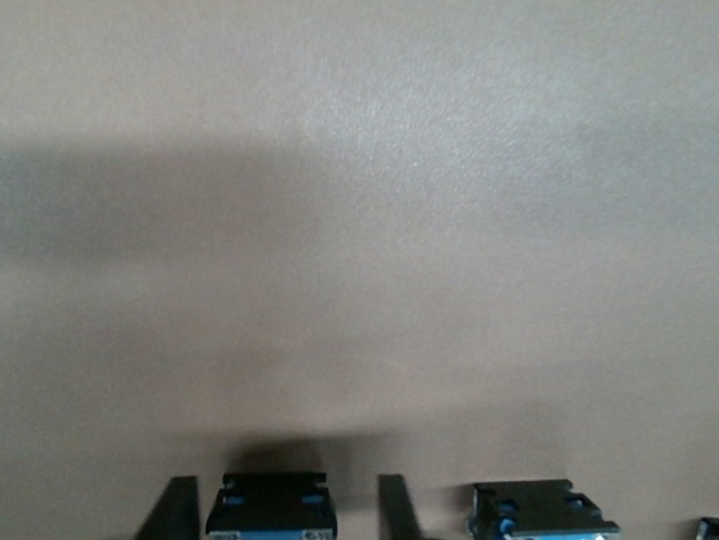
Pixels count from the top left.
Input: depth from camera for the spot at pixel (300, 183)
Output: 15.2 centimeters or so.
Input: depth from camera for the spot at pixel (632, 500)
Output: 18.5 centimeters or so.
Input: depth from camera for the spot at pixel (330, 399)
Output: 16.4 centimeters or so.
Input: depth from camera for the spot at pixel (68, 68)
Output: 13.8 centimeters or so.
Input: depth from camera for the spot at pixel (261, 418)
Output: 16.2 centimeters or so.
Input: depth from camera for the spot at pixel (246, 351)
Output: 15.8 centimeters or so.
